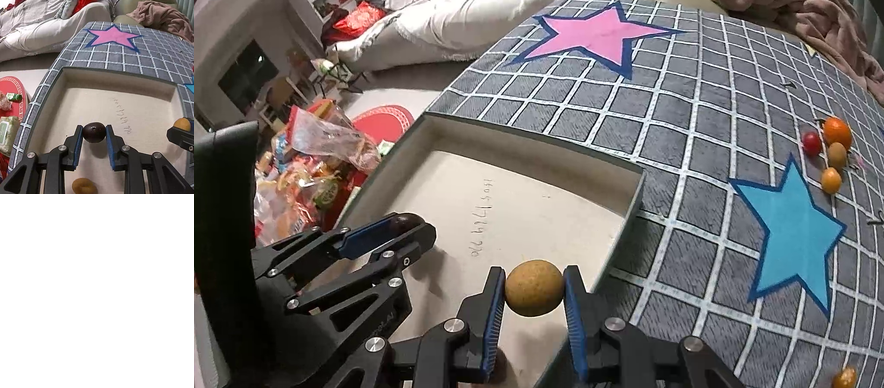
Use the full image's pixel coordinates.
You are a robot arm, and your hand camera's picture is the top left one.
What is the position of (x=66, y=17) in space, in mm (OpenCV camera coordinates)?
(-280, -756, 757)

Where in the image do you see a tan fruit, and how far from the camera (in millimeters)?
(84,187), 79 millimeters

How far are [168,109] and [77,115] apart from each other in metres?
0.15

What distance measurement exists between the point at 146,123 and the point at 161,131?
2.8 cm

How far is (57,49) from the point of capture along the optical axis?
901 millimetres

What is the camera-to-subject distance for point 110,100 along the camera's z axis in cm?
16.7

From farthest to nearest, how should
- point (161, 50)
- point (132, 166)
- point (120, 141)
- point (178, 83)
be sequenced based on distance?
point (161, 50), point (178, 83), point (120, 141), point (132, 166)

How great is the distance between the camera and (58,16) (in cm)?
79.8

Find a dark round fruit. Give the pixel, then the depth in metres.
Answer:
(94, 134), 0.107 metres

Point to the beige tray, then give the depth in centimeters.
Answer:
(127, 80), 16.6 centimeters

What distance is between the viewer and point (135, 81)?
0.16 meters

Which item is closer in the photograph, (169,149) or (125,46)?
(169,149)

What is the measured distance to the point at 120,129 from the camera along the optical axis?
0.460 feet

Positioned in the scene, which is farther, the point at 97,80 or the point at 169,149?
the point at 97,80

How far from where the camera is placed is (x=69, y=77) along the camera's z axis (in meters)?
0.18

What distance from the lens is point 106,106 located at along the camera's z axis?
162 mm

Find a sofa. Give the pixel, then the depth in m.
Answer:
(52,18), 0.883 m

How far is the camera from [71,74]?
0.583 feet

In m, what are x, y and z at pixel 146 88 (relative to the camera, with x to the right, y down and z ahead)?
(0.086, -0.015, 0.167)

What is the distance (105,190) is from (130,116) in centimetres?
11.4

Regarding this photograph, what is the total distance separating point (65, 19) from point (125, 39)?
82.1 cm
